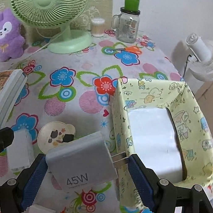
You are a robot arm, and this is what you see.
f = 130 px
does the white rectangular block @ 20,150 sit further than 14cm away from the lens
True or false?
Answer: True
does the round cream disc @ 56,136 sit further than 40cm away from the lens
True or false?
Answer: False
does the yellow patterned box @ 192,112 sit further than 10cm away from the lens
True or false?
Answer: True
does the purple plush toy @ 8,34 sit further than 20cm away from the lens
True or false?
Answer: True
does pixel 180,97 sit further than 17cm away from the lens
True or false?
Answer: True
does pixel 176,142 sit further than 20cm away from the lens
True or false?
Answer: True
